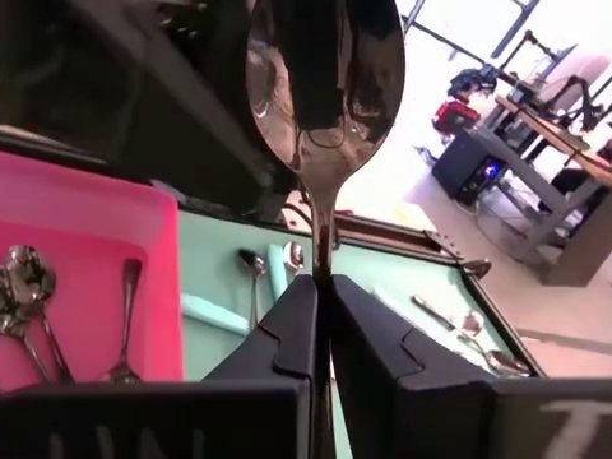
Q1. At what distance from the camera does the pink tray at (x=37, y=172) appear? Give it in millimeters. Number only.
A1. 344

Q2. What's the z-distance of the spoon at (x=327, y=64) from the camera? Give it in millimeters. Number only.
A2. 100

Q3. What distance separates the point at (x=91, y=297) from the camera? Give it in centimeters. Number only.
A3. 34.4

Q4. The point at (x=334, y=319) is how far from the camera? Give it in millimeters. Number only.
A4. 94

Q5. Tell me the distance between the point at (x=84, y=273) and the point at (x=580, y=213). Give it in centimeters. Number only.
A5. 350.3

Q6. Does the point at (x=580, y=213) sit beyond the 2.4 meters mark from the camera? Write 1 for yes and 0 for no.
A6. 1

